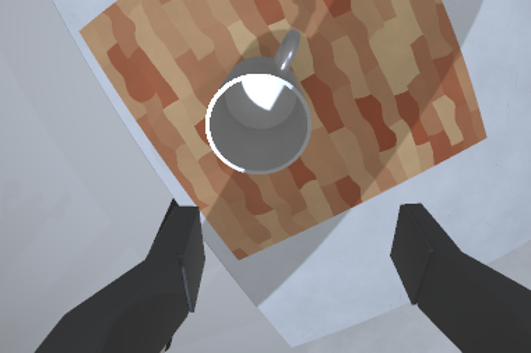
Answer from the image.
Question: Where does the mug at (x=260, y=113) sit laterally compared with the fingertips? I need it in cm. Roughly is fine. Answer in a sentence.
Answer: The horizontal offset in the image from the tool tip to the mug at (x=260, y=113) is 2 cm left.

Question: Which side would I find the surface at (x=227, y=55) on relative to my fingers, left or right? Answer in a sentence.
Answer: The surface at (x=227, y=55) lies to the gripper's left.

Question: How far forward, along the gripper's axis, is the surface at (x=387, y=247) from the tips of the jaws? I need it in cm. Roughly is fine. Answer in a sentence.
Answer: Moving straight along its axis, the tool tip reaches the level of the surface at (x=387, y=247) after 28 cm.

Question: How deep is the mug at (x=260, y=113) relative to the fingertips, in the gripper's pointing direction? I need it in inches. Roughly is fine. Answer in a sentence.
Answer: Projected onto the approach axis, the distance from the fingertips to the mug at (x=260, y=113) comes to 11 in.

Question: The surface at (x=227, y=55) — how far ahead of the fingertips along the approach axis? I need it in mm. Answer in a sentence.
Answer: The axial distance from the jaws to the surface at (x=227, y=55) is 278 mm.

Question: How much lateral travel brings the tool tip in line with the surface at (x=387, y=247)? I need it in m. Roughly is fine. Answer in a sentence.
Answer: The TCP must translate sideways to align with the surface at (x=387, y=247), by 0.15 m right.

